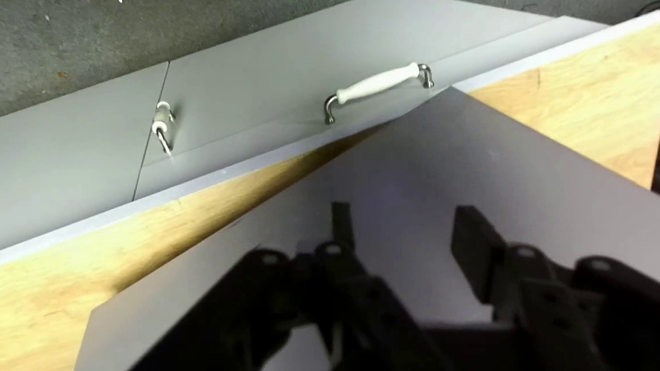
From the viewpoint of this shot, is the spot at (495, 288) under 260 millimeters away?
Yep
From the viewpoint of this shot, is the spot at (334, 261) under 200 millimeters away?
Yep
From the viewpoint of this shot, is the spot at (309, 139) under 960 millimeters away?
Yep
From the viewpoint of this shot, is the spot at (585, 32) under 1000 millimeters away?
Yep
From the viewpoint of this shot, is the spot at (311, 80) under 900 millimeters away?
Yep
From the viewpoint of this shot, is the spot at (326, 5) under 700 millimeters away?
Nope
